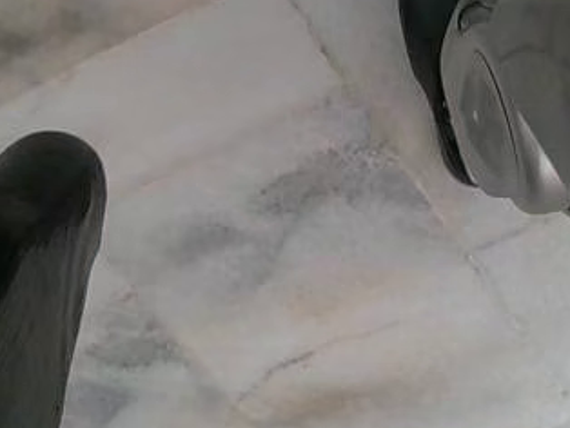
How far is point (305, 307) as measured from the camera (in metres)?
0.64

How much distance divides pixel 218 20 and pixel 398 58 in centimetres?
14.5

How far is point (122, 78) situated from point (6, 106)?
0.348ft

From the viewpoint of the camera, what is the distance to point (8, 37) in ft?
1.94

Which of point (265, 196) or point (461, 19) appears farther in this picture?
point (265, 196)

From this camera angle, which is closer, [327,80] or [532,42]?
[532,42]

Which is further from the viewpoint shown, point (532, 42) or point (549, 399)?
point (549, 399)

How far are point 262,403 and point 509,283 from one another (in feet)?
0.80

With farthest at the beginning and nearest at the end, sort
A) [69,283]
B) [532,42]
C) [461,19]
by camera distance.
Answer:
1. [461,19]
2. [532,42]
3. [69,283]

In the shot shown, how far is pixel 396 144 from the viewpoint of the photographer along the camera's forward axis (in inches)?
23.12

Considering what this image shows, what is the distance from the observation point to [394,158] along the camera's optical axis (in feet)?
1.94

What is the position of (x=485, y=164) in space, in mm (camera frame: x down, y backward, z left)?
(-21, -312, -86)

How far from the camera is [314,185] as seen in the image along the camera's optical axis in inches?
23.90

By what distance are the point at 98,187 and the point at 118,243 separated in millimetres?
560

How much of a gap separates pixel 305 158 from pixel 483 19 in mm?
331

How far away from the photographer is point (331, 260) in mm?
627

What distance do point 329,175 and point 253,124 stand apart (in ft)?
0.25

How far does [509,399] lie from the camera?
2.130 feet

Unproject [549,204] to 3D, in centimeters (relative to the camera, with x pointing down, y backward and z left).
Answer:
(-0.4, -26.2, -9.5)

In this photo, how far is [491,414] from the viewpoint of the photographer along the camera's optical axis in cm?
65.6

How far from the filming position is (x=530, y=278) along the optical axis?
24.04 inches

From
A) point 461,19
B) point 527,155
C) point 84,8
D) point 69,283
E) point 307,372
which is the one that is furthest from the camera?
point 307,372

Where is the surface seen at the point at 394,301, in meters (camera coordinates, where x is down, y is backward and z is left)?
(0.075, -0.633, -0.095)
